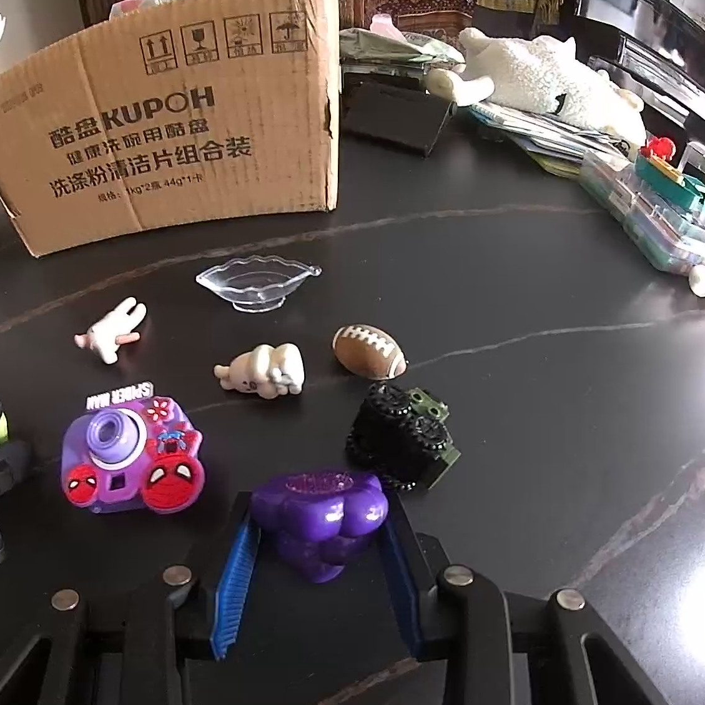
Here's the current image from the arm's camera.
To widen the gap between the white rabbit figurine located at (112,333) and the cream figurine located at (265,371), which way in the picture should the white rabbit figurine located at (112,333) be slid, left or right?
left
If you nudge a selection box from the cream figurine located at (265,371) to the white rabbit figurine located at (112,333) on this image using arrow keys, do you press left or right?
left
Suppose you tipped the photo onto its side so its top edge faced right. Which of the cream figurine located at (265,371) or the purple grape-shaped toy would sit nearer the left edge?
the purple grape-shaped toy
Sorting the purple grape-shaped toy and the white rabbit figurine located at (112,333) by pixel row counted from the top, smallest first, which ends up first in the list: the purple grape-shaped toy or the white rabbit figurine located at (112,333)?
the white rabbit figurine
In a camera frame with z pointing forward, is the z-offset from the purple grape-shaped toy to the cream figurine located at (265,371) positive or negative?
positive
